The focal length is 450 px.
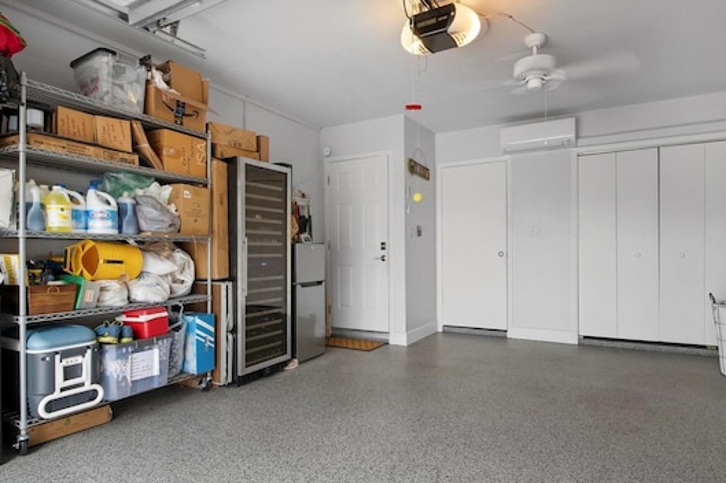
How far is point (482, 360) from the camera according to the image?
4.19 metres

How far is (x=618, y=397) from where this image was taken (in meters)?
3.11

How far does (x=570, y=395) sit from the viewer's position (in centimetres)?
314

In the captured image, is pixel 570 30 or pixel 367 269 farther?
pixel 367 269

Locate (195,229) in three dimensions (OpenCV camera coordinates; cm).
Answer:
(-119, -8, 320)

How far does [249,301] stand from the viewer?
3.57m

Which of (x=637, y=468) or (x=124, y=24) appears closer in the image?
(x=637, y=468)

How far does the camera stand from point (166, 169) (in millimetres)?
3085

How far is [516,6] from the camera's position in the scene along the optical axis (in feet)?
8.95

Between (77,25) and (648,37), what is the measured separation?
3.88m

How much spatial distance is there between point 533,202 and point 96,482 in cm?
470

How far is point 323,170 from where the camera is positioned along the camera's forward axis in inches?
214

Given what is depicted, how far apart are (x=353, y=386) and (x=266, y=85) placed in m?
2.72

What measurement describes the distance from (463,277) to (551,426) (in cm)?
301

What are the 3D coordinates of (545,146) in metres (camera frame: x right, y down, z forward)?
(1.98, -1.03, 4.85)

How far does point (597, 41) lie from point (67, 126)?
3496mm

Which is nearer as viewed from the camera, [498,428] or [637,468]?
[637,468]

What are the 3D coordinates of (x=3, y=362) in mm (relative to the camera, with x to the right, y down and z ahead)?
(-1965, 666, 2455)

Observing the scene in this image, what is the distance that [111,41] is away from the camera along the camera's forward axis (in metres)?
3.24

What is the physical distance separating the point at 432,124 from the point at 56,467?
15.1ft

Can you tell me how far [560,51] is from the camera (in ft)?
11.0

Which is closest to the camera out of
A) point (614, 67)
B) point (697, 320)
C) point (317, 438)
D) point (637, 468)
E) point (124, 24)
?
point (637, 468)

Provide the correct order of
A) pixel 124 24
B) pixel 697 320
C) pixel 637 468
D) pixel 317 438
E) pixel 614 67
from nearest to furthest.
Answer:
pixel 637 468, pixel 317 438, pixel 124 24, pixel 614 67, pixel 697 320
